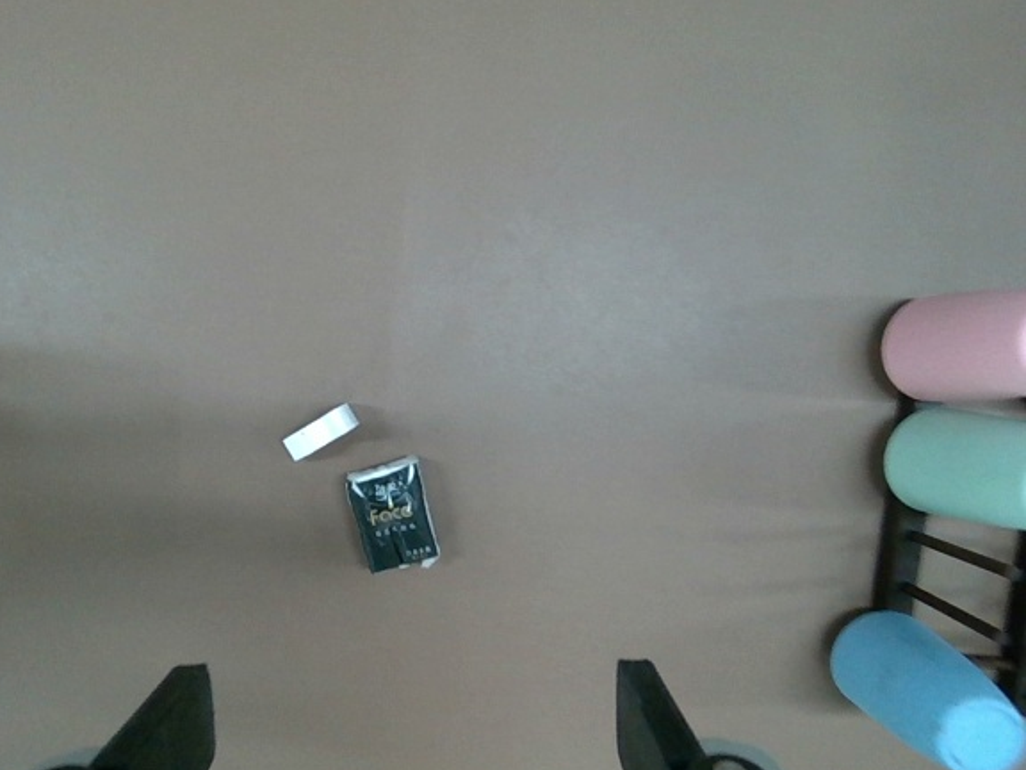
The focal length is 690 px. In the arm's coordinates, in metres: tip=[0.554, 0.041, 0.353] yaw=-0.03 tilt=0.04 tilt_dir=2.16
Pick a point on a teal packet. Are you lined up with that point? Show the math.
Teal packet: pixel (387, 492)
Going straight down, the gripper lands at: (451, 462)
Error right in the image ≈ -0.044 m
Error up in the image ≈ -0.017 m
Image right, in the arm's axes = (cos(yaw), sin(yaw)) = (cos(-0.03), sin(-0.03)) = (1.000, -0.030)
Image up, in the arm's axes = (-sin(yaw), cos(yaw)) = (0.030, 1.000)
Move = error right * image right + error up * image up = -0.044 * (1.000, -0.030) + (-0.017) * (0.030, 1.000) = (-0.045, -0.016) m
Target = tip + move = (0.554, 0.041) + (-0.045, -0.016) = (0.509, 0.025) m
Distance to move = sqrt((-0.045)^2 + (-0.016)^2) = 0.048 m
Lined up (within 0.02 m)? 0.048 >= 0.02, so no
